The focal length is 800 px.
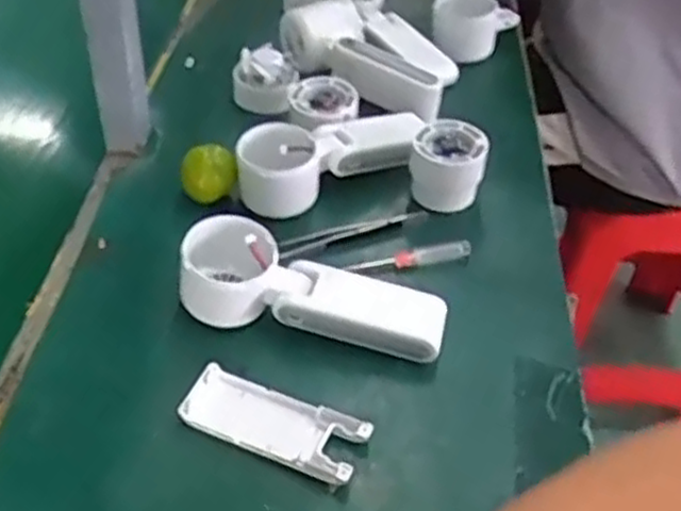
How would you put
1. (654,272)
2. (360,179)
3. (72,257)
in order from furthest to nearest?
(654,272)
(360,179)
(72,257)

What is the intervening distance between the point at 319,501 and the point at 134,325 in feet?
0.559

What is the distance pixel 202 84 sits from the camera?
28.16 inches

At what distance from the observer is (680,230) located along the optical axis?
1.084 m

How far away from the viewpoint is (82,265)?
1.816ft

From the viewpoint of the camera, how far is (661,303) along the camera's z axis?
5.236ft

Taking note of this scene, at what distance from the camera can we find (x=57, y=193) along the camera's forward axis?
87.8 cm

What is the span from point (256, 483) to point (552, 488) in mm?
189

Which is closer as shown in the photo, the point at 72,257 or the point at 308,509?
the point at 308,509

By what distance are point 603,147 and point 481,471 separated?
63.4cm

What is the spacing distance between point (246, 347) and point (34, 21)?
527mm

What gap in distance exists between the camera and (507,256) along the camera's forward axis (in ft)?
1.844

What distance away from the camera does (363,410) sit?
1.562 ft

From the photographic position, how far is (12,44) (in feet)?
2.781

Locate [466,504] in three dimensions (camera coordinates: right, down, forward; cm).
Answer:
(6.8, 13.4, 43.7)

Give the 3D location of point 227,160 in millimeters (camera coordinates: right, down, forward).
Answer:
(-83, -70, 588)

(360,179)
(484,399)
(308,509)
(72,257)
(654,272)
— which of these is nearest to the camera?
(308,509)

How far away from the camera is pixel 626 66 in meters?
0.969

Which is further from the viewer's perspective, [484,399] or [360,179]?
[360,179]

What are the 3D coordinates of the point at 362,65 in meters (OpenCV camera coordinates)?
(0.019, -0.163, 0.688)

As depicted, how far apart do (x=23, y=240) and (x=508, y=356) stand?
594 millimetres

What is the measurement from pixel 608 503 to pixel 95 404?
29.4cm

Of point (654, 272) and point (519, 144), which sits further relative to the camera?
point (654, 272)
